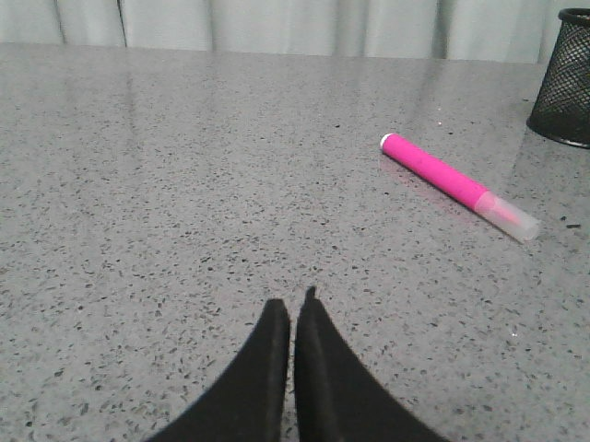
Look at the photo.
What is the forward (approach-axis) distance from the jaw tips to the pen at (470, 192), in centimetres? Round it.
17
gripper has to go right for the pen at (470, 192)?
yes
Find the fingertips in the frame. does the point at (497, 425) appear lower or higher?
lower
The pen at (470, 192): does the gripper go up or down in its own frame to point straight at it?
down
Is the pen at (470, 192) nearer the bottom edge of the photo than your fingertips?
no
